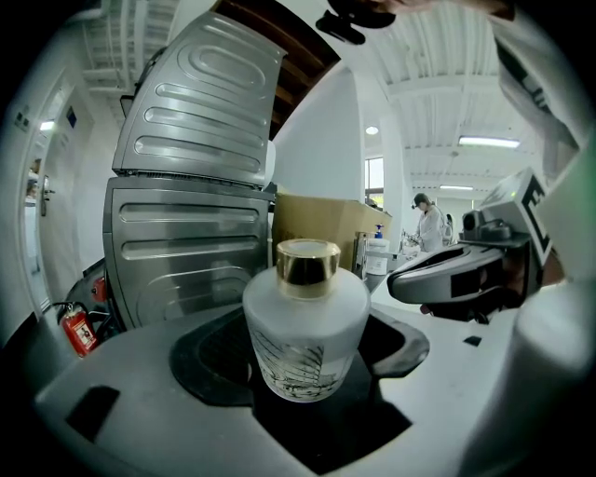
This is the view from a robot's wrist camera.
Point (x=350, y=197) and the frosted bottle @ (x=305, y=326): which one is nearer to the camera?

The frosted bottle @ (x=305, y=326)

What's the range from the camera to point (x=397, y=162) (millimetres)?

1429 mm

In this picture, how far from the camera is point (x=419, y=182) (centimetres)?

420.4 cm

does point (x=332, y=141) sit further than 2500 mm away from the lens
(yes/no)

No

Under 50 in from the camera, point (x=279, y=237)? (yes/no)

Yes

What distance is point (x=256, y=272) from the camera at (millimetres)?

498 mm

